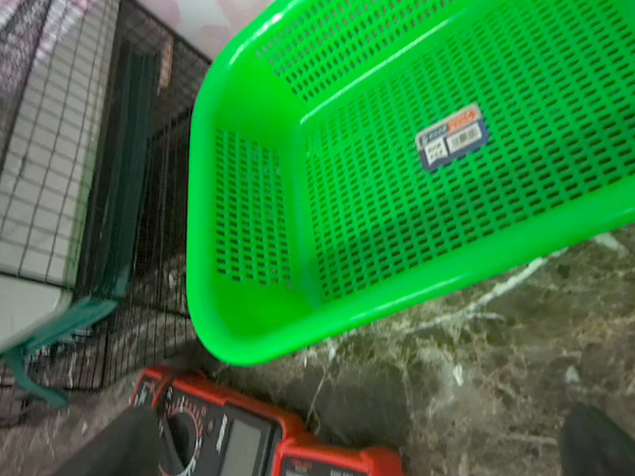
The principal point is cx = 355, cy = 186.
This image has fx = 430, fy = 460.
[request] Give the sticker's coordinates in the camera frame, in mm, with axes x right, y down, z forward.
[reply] (78, -38, 332)
